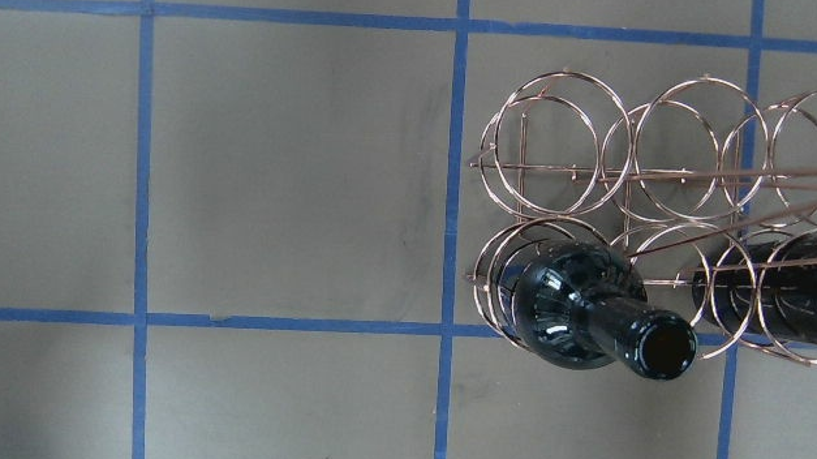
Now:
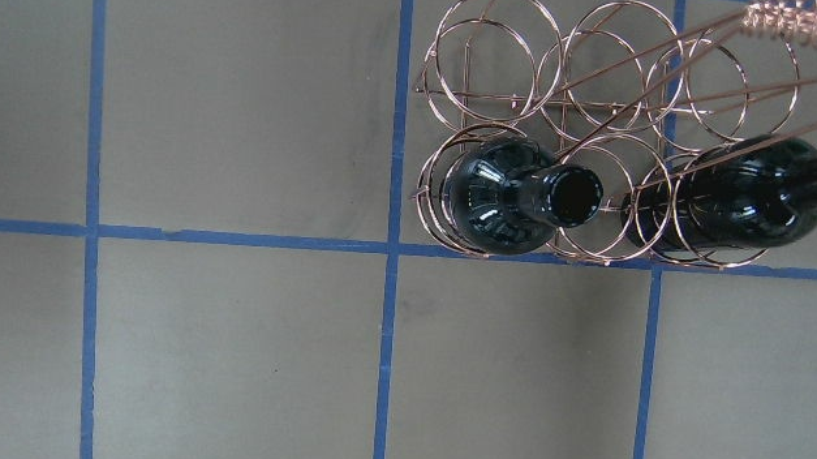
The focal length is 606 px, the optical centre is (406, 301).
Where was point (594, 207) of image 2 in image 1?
[688, 358]
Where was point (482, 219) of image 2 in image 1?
[549, 333]
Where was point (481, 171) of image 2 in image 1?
[549, 281]
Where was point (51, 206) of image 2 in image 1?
[100, 296]
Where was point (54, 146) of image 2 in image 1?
[102, 236]
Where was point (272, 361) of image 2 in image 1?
[323, 449]
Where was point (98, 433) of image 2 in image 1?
out of view
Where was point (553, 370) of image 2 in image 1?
[619, 455]
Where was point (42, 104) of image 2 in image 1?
[90, 194]
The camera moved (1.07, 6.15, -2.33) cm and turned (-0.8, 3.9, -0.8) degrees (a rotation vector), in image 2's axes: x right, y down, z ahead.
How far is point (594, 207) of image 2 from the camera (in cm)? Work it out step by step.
Same point in image 1: (688, 358)
Lens distortion: small
Corrected for the turn = (688, 358) rotated by (0.8, -3.9, 0.8) degrees = (638, 352)
Disparity in y = 352 − 207 = 145 px
Pixels from centre = 352 − 301 = 51 px
Depth = (focal length × move down − pixels from centre × move ahead) / disparity = (606 × 6.15 − 51 × (-2.33)) / 145 = (3726.9 − (-118.83)) / 145 = 3845.73 / 145 = 26.5 cm
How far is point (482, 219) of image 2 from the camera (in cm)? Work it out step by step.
Same point in image 1: (549, 333)
Lens distortion: small
Corrected for the turn = (549, 333) rotated by (0.8, -3.9, 0.8) degrees = (506, 326)
Disparity in y = 326 − 219 = 107 px
Pixels from centre = 326 − 301 = 25 px
Depth = (focal length × move down − pixels from centre × move ahead) / disparity = (606 × 6.15 − 25 × (-2.33)) / 107 = (3726.9 − (-58.25)) / 107 = 3785.15 / 107 = 35.4 cm
